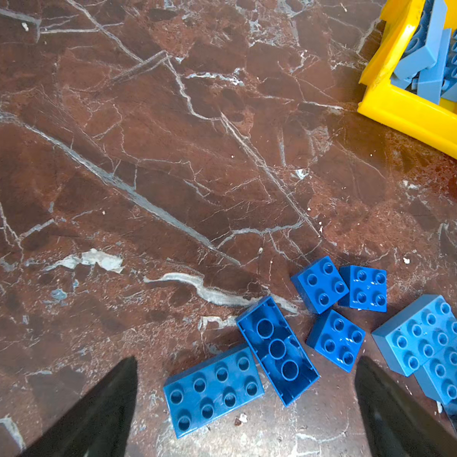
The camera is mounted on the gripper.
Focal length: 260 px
Counting objects from the left edge of the photo, would the small dark blue lego seen at (263, 326) be counted before the light blue lego seen at (425, 327)?
Yes.
Suppose a robot labels objects in order along a horizontal pass, and the small dark blue lego seen at (263, 326) gets an earlier label than the light blue lego seen at (425, 327). Did it start at the left or right?
Left.
